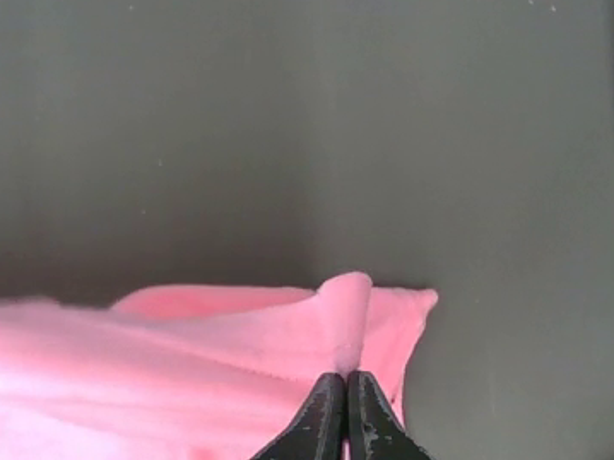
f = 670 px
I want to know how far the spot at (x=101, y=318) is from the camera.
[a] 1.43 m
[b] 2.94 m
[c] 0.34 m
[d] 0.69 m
[c]

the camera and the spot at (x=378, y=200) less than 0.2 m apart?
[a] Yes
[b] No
[b]

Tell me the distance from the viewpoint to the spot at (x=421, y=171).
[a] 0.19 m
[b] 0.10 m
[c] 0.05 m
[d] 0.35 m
[d]

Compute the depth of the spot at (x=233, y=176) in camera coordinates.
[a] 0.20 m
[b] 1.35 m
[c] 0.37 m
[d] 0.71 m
[c]

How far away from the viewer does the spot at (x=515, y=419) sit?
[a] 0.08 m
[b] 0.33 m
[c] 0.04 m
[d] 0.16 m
[b]

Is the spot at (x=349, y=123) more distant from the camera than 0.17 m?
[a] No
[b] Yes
[b]

